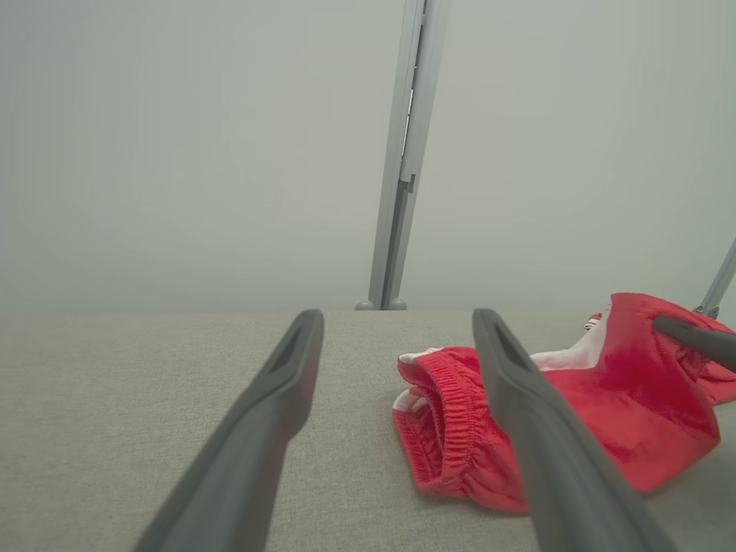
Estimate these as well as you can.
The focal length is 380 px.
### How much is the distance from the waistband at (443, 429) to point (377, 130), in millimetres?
566 millimetres

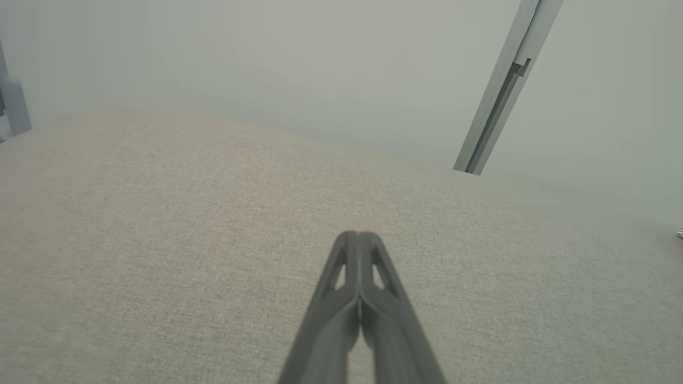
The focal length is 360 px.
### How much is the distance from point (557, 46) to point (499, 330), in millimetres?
650 millimetres

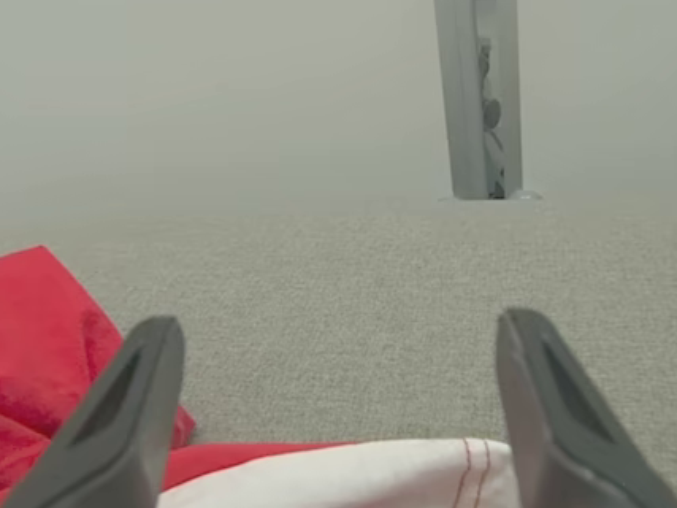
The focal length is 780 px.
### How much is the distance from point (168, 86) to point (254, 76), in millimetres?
95 millimetres

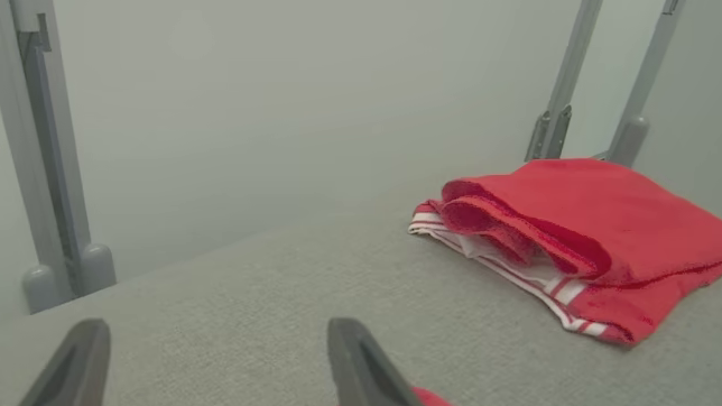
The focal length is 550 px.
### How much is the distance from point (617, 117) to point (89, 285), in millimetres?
1092 millimetres

